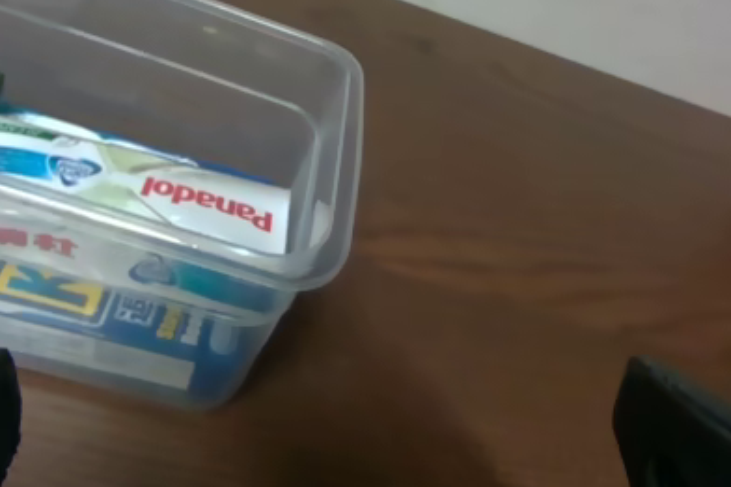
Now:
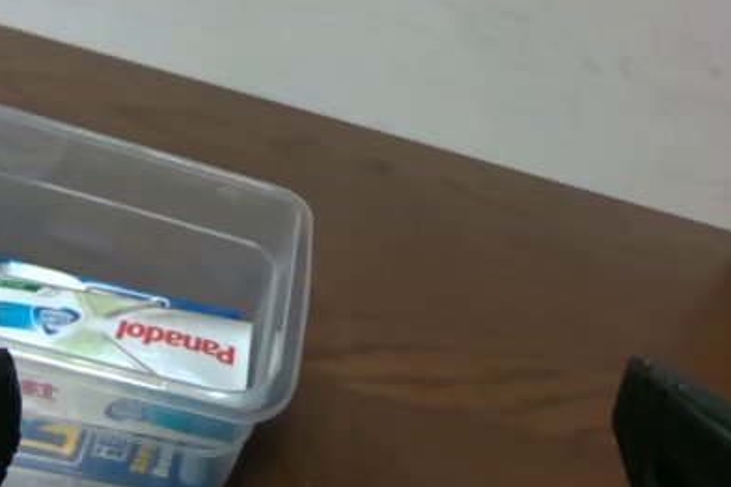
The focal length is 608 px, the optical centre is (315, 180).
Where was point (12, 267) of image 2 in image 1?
[26, 116]
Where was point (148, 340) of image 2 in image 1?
[176, 199]
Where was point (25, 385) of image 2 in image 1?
[41, 238]
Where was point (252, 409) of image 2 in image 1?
[296, 276]
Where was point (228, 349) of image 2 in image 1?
[265, 215]
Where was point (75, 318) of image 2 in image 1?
[96, 170]
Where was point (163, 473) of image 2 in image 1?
[191, 340]
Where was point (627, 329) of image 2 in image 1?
[676, 230]
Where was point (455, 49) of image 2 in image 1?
out of view
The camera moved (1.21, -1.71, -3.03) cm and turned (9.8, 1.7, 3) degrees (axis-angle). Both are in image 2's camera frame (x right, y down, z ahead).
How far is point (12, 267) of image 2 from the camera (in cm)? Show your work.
Match in image 1: (26, 116)
Lens distortion: small
Corrected for the turn = (26, 116) rotated by (-9.8, -1.7, -3) degrees = (4, 236)
Shift in y = 236 - 267 = -31 px
Pixels from centre = 236 - 180 = 56 px
Depth = (focal length * move down - pixels from centre * move ahead) / shift = (608 * (-1.71) - 56 * (-3.03)) / (-31) = (-1039.68 - (-169.68)) / (-31) = -870 / (-31) = 28.1 cm
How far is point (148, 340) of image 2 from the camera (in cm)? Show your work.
Match in image 1: (176, 199)
Lens distortion: small
Corrected for the turn = (176, 199) rotated by (-9.8, -1.7, -3) degrees = (158, 313)
Shift in y = 313 - 340 = -27 px
Pixels from centre = 313 - 180 = 133 px
Depth = (focal length * move down - pixels from centre * move ahead) / shift = (608 * (-1.71) - 133 * (-3.03)) / (-27) = (-1039.68 - (-402.99)) / (-27) = -636.69 / (-27) = 23.6 cm
